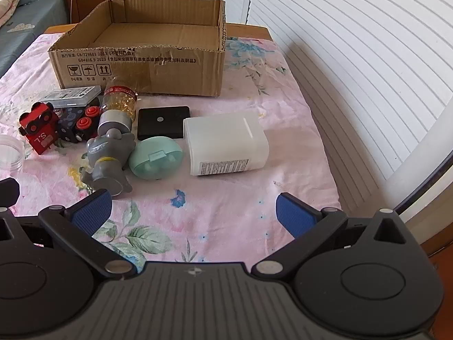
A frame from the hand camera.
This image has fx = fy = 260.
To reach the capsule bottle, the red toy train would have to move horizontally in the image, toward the right.
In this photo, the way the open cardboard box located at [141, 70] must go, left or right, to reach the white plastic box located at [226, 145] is right.
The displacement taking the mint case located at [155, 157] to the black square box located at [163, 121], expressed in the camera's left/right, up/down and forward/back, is 0.002 metres to the right, 0.040 metres up and 0.055 metres forward.
